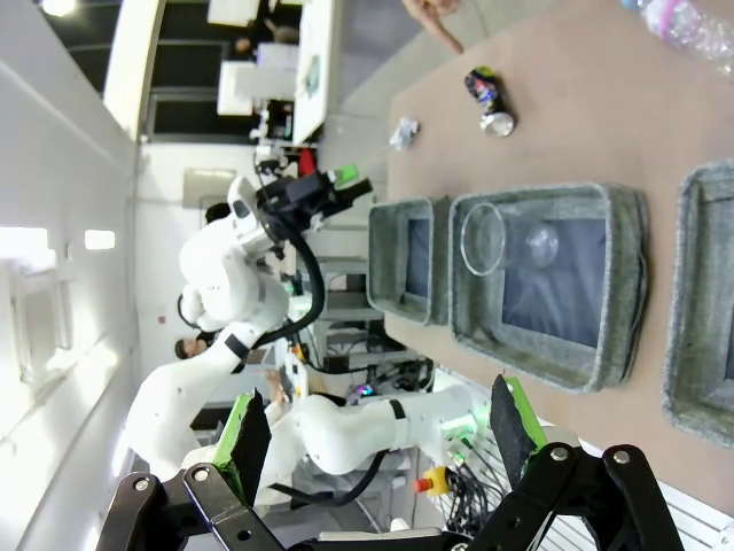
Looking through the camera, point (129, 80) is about 197.9 inches away.
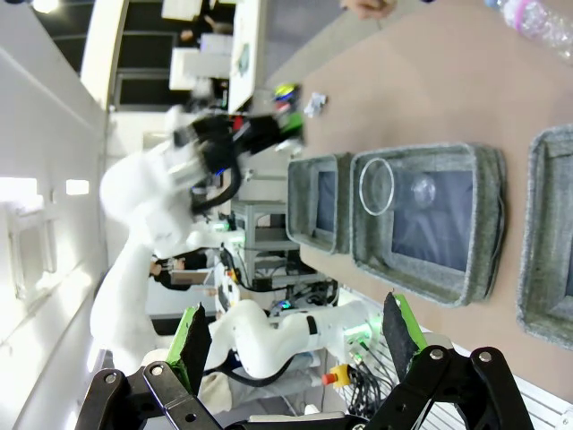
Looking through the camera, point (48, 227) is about 102.1 inches away.
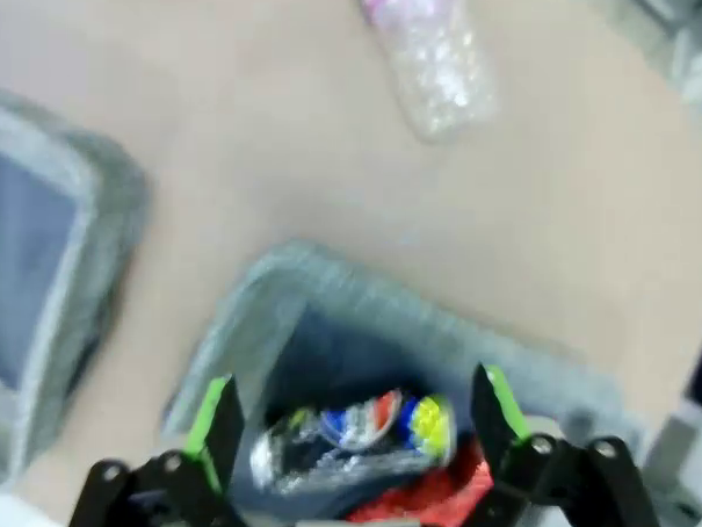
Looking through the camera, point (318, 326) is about 10.1 inches away.
